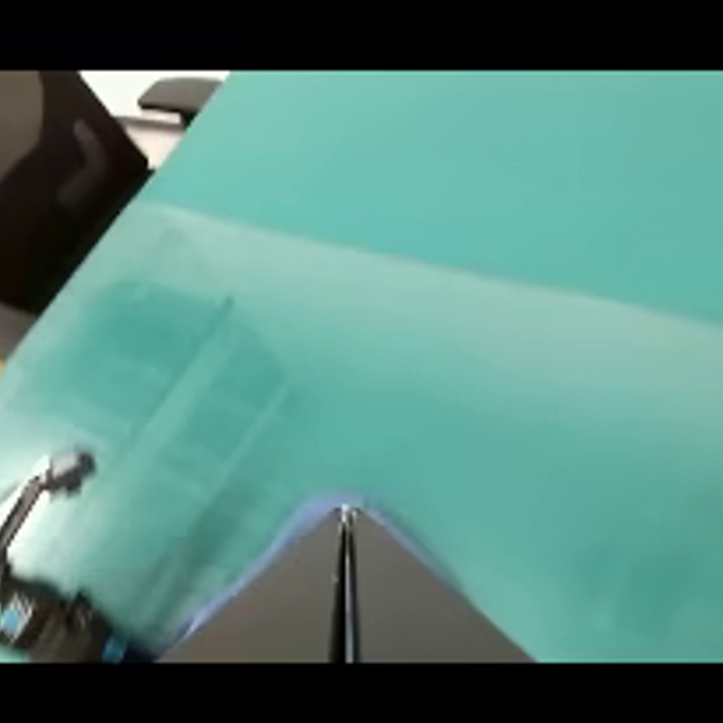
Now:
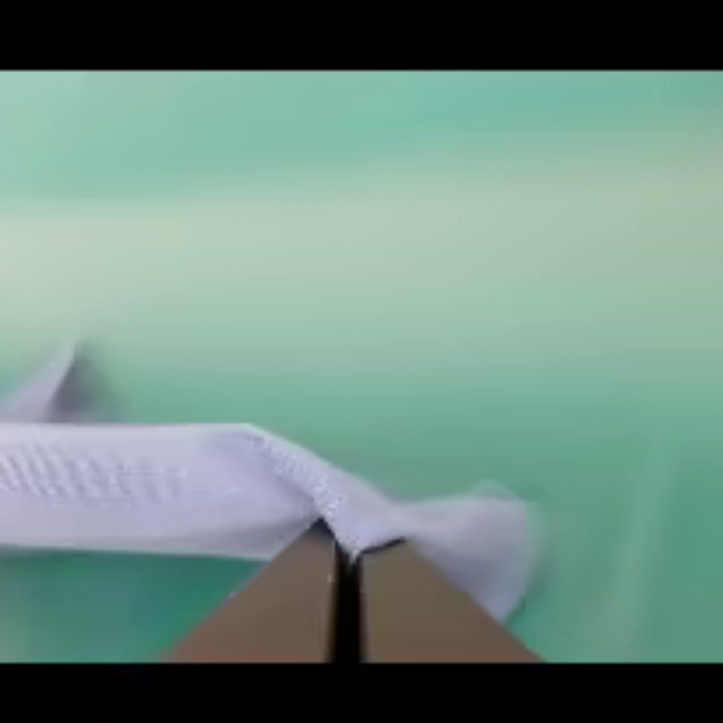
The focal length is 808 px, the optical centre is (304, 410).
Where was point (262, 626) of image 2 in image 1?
on the gripper
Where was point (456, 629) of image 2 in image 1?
on the gripper
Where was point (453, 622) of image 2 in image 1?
on the gripper
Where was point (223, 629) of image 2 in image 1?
on the gripper
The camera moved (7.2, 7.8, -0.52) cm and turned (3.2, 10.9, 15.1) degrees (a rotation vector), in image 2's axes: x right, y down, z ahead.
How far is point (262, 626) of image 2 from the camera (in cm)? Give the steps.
Same point in image 1: it moves with the camera, so can't triangulate
Depth: about 11.3 cm
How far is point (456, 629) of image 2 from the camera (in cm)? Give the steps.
Same point in image 1: it moves with the camera, so can't triangulate
Depth: about 11.4 cm
